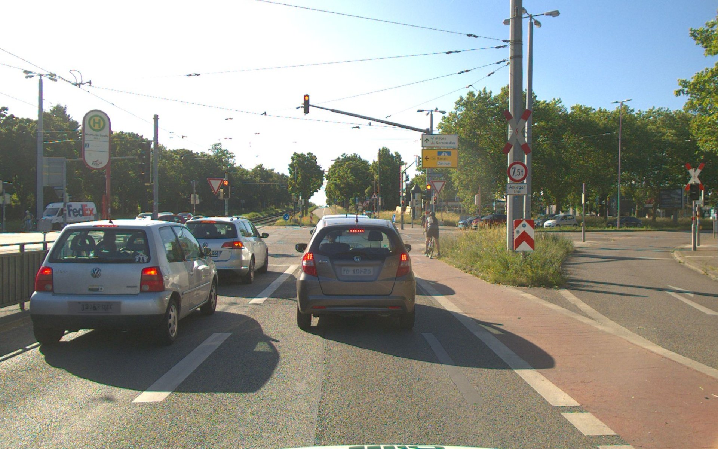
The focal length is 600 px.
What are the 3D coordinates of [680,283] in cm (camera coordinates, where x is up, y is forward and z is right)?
(-151, 1517, 794)

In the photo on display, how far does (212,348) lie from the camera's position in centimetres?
700

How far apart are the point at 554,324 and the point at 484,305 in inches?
76.2

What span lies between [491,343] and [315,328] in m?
2.43

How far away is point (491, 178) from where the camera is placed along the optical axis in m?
77.1

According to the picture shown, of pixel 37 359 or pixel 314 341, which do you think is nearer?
pixel 37 359

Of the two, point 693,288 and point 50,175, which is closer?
point 693,288

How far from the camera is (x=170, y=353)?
679 centimetres

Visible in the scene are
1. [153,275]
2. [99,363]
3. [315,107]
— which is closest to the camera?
[99,363]

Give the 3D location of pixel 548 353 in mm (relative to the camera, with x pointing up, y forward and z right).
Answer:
(-1476, 7032, 2140)

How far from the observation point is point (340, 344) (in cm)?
742

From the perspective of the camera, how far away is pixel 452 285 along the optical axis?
14.1 meters

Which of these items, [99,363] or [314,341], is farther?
[314,341]

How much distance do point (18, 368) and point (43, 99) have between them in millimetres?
53239

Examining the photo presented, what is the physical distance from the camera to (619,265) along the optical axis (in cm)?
2037

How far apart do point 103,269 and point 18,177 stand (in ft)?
225

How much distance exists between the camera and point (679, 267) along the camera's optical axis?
1996 centimetres

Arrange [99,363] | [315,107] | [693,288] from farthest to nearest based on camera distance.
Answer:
[315,107] > [693,288] > [99,363]

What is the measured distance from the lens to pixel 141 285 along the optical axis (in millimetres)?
6736

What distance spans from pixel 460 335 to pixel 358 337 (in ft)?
4.65

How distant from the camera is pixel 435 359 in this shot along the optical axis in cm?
665

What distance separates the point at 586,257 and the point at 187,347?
65.4ft

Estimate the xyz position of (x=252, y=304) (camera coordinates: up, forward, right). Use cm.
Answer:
(-139, 1057, -196)
